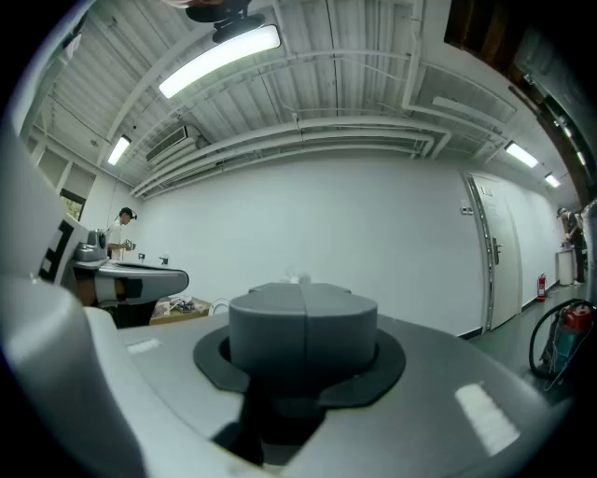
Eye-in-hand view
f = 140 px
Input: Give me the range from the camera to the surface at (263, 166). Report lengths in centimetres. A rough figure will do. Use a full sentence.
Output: The camera is separated from the surface at (263, 166) by 174 cm.
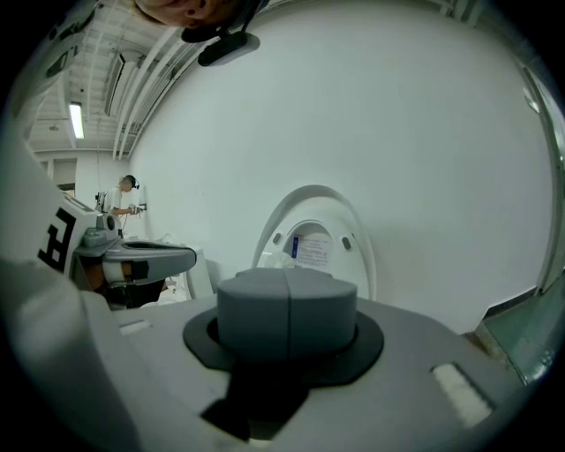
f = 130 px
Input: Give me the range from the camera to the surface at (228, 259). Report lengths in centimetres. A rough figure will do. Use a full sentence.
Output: The camera is separated from the surface at (228, 259) by 75 cm.
